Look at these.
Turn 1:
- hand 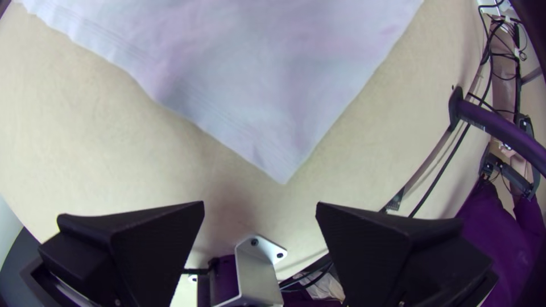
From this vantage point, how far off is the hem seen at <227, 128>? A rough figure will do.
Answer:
13 centimetres.
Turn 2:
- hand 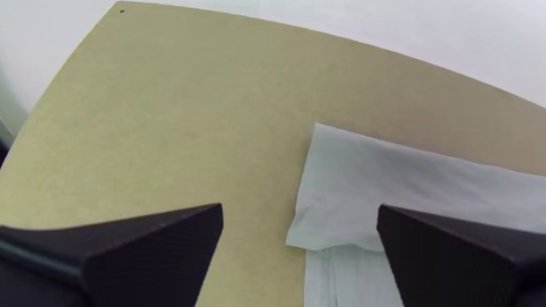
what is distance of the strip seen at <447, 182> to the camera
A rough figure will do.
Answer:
27 centimetres.
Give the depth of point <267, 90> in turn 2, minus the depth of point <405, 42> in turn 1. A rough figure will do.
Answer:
19 centimetres.
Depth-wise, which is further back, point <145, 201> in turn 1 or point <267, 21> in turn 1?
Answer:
Point <145, 201> in turn 1.
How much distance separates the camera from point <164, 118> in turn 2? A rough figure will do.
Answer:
27 centimetres.
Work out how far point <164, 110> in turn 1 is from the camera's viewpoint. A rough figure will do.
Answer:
11 centimetres.
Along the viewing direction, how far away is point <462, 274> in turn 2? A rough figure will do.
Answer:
6 centimetres.
